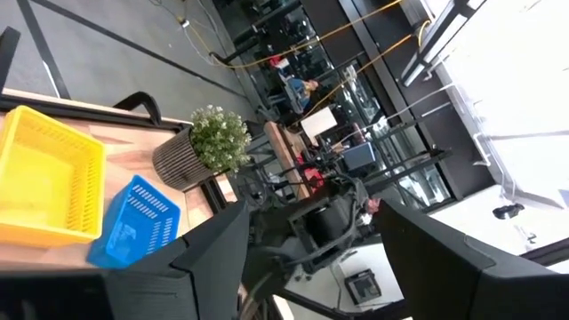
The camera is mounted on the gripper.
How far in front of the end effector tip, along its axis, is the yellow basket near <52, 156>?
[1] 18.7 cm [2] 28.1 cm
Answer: [2]
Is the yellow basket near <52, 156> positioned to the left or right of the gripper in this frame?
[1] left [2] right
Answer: [1]
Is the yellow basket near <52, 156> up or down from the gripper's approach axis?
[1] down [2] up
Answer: [1]
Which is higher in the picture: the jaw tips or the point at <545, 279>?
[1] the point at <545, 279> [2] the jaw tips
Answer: [2]
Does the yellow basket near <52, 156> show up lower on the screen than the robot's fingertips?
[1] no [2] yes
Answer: [1]
